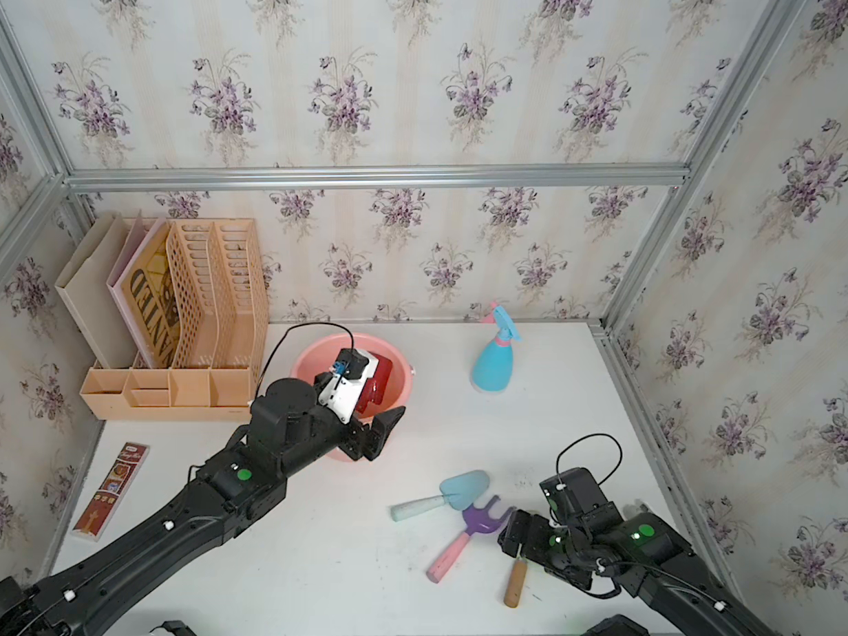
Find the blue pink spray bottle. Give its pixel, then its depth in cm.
(493, 372), 110.0 cm
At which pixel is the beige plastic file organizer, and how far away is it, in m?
(223, 258), 1.106 m
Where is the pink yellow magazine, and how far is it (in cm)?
(142, 283), 94.4 cm
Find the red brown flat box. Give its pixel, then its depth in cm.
(123, 469), 95.8 cm
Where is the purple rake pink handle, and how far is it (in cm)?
(475, 520), 91.0 cm
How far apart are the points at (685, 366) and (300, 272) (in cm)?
84.6
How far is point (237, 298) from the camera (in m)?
1.207
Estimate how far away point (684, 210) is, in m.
1.013
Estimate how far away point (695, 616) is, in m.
0.493
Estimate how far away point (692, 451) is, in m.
1.021
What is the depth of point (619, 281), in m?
1.193
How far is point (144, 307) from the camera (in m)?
0.952
